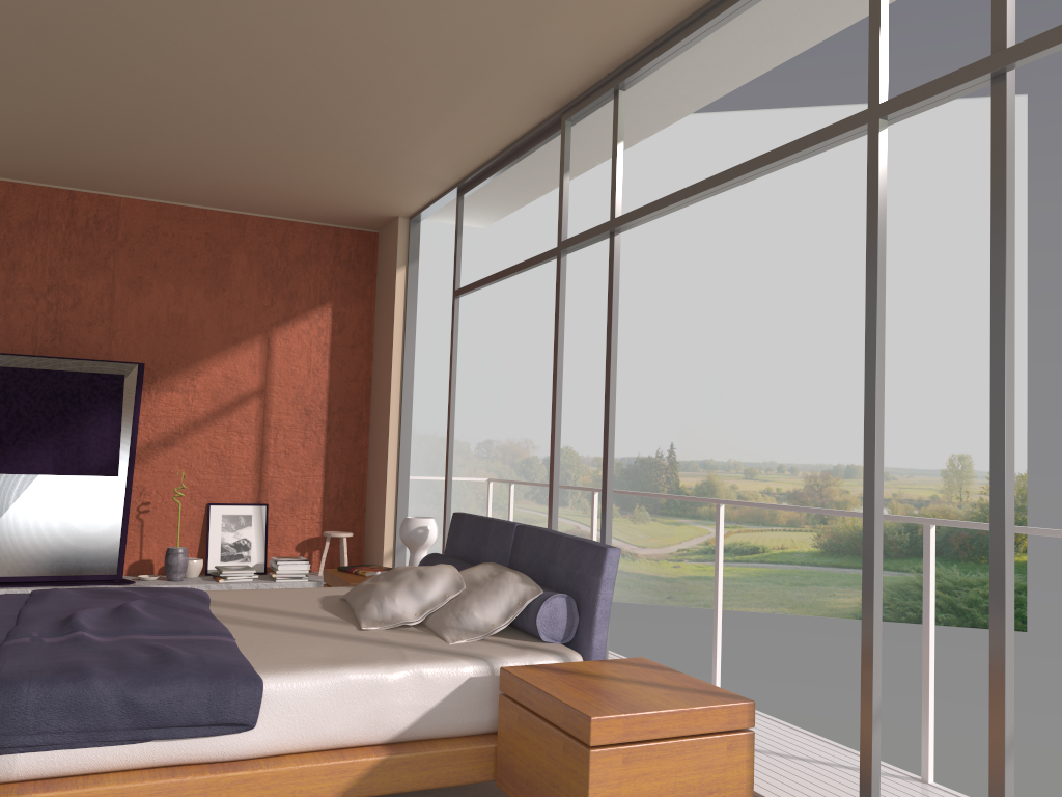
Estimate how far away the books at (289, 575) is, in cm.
705.9
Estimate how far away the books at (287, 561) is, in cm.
708.9
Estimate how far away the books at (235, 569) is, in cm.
693.5
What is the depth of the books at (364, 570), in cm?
536.8
